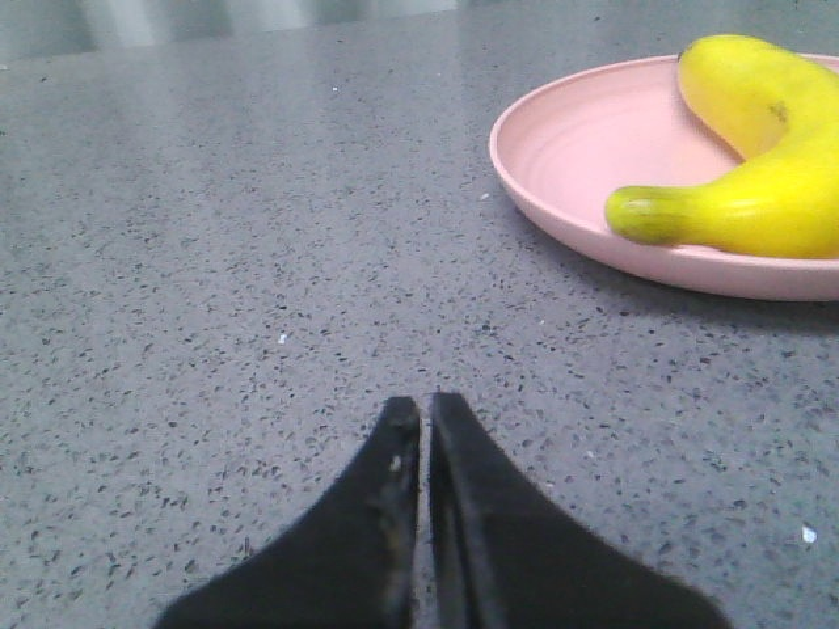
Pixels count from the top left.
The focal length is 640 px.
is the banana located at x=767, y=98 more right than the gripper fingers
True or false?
true
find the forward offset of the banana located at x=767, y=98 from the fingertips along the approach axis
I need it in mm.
161 mm
